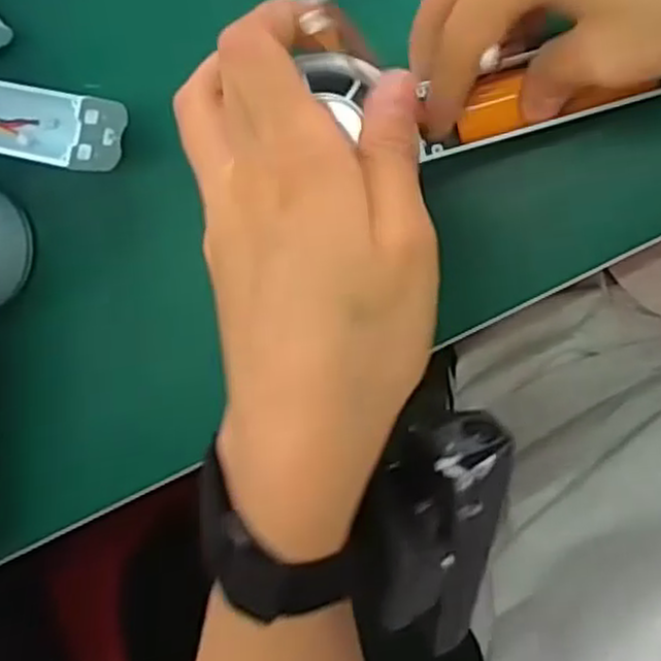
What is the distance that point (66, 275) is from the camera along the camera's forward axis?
0.346 metres

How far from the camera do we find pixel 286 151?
0.674 ft

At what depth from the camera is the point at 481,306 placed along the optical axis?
0.957 feet

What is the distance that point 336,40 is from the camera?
213 millimetres

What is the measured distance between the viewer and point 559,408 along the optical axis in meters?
0.442

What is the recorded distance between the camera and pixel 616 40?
18.5 cm

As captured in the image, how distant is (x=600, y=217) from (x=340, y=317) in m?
0.132

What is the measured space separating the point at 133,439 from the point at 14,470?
0.153 ft

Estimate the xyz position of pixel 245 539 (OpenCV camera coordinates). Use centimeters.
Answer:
(-2.0, 5.3, 23.2)

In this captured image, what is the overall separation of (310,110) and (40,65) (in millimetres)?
182

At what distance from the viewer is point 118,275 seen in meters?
0.357

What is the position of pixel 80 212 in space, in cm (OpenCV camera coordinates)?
(-10.3, -5.3, 34.1)

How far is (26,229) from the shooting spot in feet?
1.080

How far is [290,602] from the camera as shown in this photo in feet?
0.782

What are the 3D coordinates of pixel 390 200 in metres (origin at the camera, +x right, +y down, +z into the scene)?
(0.017, -0.036, 0.209)

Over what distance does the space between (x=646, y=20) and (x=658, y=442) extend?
236 millimetres

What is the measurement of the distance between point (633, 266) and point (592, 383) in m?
0.070
